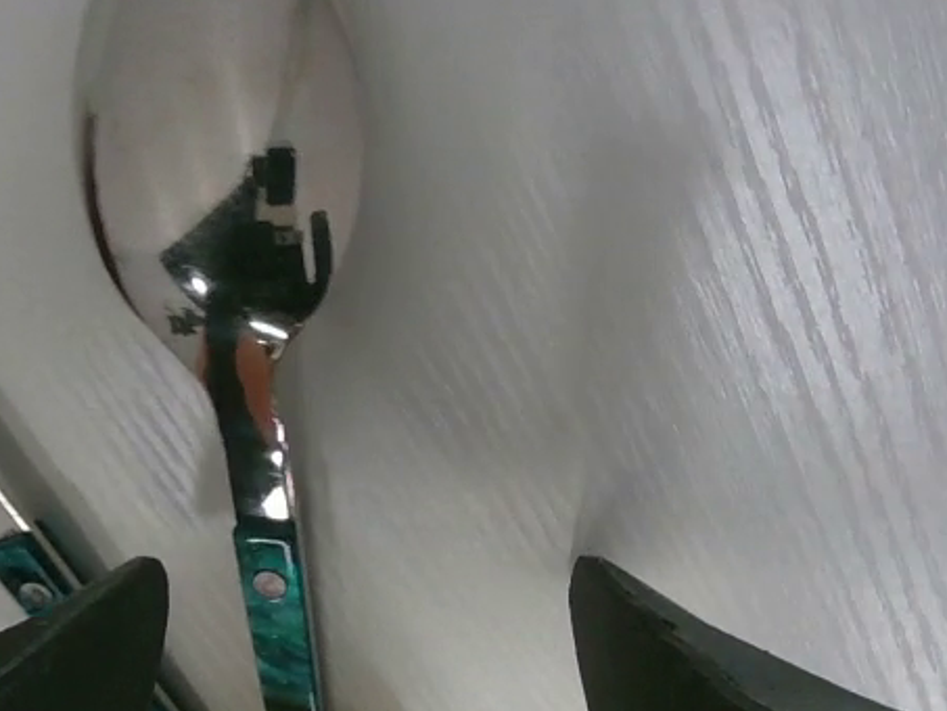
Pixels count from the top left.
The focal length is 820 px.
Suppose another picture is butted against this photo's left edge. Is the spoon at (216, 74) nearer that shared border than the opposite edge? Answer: yes
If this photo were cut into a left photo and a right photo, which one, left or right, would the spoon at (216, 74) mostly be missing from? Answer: right
